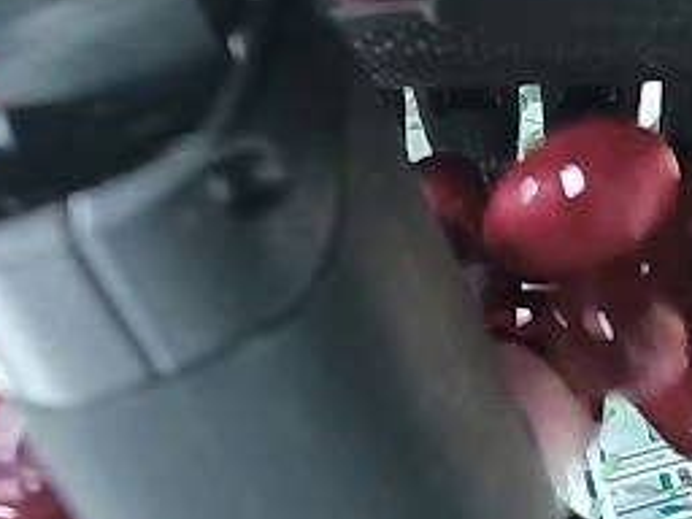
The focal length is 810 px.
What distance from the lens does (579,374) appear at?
0.093 m

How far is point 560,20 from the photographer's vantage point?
0.067 metres

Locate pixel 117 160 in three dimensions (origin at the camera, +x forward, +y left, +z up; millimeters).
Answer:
(54, 14, 6)

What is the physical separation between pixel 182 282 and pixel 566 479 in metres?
0.053

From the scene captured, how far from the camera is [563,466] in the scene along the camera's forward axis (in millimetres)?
86

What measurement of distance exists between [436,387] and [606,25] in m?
0.034

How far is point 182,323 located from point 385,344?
0.045ft

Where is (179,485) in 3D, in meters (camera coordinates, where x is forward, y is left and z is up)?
(0.057, 0.011, -0.016)

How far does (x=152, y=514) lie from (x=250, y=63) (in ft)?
0.103

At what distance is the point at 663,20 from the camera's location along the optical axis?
0.067m

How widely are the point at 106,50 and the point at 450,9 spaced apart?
0.025m

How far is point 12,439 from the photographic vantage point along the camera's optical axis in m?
0.078

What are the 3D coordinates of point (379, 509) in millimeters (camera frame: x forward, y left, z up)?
(59, -2, -18)

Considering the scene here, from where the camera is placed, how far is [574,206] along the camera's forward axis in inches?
3.70

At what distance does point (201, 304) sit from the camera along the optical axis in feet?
0.174

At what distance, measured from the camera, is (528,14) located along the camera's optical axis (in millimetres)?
65

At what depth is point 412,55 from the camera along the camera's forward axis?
78 mm
